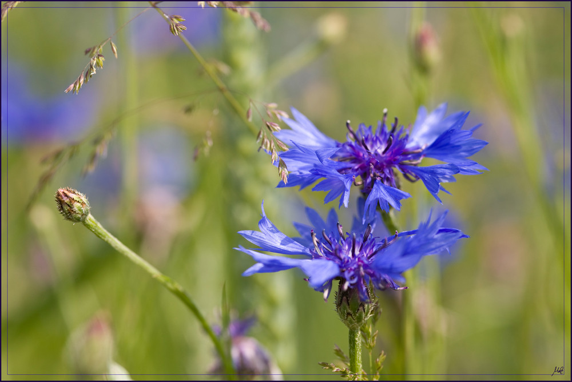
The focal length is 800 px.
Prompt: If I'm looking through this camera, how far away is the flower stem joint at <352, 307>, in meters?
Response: Its depth is about 0.142 m.

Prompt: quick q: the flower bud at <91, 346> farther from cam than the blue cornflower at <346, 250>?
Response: yes

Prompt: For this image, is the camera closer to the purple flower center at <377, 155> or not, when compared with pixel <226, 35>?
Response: yes

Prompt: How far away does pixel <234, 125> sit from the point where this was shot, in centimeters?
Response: It's 23.9 cm away.

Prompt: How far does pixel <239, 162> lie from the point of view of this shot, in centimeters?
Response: Approximately 23.5 cm.

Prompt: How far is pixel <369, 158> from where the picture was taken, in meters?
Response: About 0.162 m from the camera.

